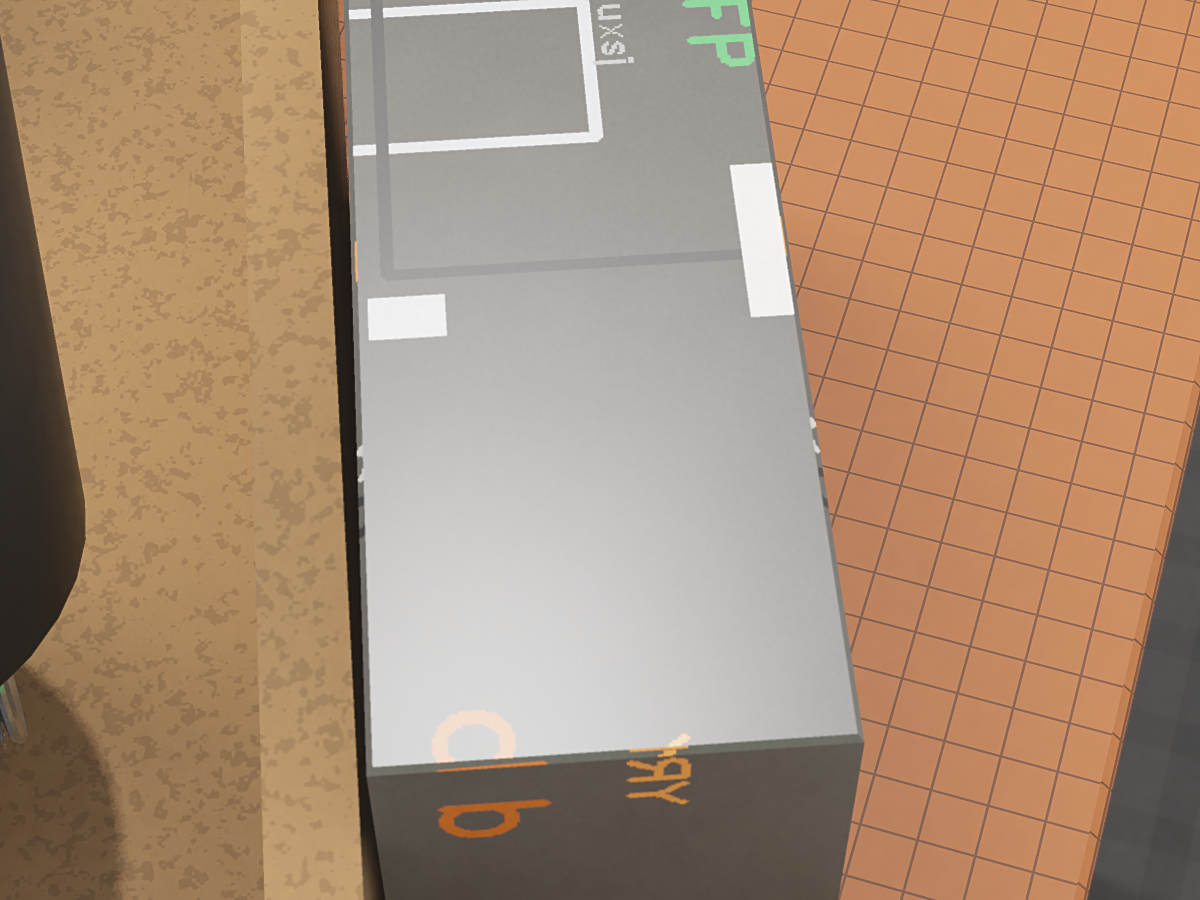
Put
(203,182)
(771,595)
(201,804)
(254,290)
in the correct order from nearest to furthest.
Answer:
1. (771,595)
2. (254,290)
3. (201,804)
4. (203,182)

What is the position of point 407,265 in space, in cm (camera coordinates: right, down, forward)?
(-2.6, -2.5, 35.4)

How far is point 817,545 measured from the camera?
0.328 metres

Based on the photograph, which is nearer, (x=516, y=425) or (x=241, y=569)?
(x=516, y=425)

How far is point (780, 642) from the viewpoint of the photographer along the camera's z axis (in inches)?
12.60

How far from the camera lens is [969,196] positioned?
484mm

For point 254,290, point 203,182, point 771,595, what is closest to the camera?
point 771,595

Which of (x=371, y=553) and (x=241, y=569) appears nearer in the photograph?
(x=371, y=553)

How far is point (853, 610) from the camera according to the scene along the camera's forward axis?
43.2 cm

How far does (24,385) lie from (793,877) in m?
0.117

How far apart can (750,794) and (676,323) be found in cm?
6.5

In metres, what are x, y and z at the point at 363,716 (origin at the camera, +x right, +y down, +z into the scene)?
(-0.032, 0.036, 0.361)

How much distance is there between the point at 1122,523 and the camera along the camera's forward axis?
44.2 centimetres

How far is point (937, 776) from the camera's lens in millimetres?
415

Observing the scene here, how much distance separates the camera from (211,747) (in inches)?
16.21

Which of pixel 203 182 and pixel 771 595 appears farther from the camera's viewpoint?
pixel 203 182

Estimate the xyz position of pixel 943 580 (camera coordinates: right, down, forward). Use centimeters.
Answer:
(5.7, 2.2, 43.6)

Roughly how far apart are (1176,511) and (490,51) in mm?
1129

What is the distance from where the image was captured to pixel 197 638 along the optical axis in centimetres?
42.3

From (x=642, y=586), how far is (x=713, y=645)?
0.039 feet

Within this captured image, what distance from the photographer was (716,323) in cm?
34.8

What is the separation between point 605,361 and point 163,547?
118mm

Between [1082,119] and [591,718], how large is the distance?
22.3 cm
